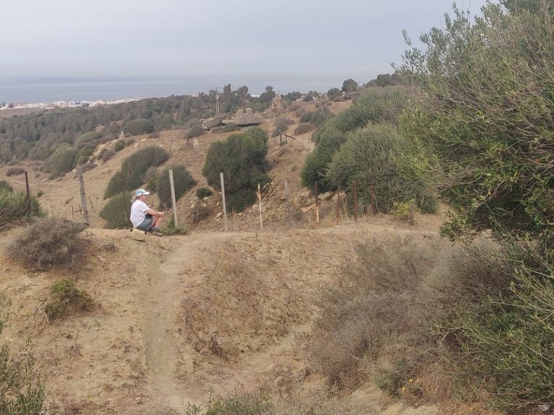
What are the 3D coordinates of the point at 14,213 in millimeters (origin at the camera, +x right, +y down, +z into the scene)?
(-5774, 129, 11671)

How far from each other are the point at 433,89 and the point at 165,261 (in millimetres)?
7256

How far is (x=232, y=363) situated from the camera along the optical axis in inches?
371

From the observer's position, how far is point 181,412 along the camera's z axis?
22.9 feet

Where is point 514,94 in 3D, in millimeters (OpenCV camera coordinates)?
(2403, -1138, 5370)

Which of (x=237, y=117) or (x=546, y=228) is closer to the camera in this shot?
(x=546, y=228)

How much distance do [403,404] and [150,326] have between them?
505 centimetres

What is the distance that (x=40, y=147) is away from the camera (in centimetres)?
6276

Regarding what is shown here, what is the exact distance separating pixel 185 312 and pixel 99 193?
2704cm

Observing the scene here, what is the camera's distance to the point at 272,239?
14.0m

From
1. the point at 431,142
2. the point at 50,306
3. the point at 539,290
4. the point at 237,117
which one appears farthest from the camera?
the point at 237,117

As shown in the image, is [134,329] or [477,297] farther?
[134,329]

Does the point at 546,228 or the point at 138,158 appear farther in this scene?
the point at 138,158

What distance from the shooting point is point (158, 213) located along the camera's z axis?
41.3 ft

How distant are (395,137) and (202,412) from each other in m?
14.9

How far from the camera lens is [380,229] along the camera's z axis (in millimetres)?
15955

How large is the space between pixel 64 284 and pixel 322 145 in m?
17.3

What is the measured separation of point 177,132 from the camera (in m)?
49.1

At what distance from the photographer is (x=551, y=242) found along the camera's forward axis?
5.56 m

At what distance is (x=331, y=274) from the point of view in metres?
13.0

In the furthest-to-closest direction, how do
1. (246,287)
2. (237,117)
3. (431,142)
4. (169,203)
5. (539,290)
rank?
(237,117)
(169,203)
(246,287)
(431,142)
(539,290)

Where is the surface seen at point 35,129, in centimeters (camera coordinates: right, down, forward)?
(-3452, -1118, 7592)

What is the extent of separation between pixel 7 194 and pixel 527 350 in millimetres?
11091
